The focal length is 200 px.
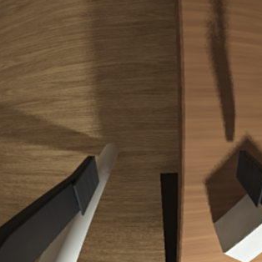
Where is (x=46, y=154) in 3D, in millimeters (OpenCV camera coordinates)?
(-571, 150, 1222)

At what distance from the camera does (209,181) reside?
5.98 inches

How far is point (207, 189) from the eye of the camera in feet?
0.506

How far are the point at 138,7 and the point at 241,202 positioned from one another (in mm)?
1063

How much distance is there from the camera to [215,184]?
15.2 cm

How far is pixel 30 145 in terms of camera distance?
1.219 m

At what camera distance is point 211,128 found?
139mm

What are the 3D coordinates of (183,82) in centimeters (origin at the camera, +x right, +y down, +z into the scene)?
(3.7, -3.5, 13.4)

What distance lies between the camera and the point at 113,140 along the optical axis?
1.139m

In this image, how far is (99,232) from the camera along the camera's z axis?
1.370m

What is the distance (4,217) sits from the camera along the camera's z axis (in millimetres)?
1489

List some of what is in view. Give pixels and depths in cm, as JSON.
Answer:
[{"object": "block", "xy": [246, 230], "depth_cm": 12.3}]

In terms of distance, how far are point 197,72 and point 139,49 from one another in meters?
0.937
